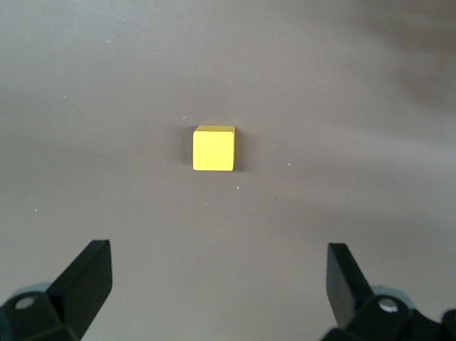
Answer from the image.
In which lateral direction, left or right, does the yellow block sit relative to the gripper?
left
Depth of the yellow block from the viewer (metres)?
0.449
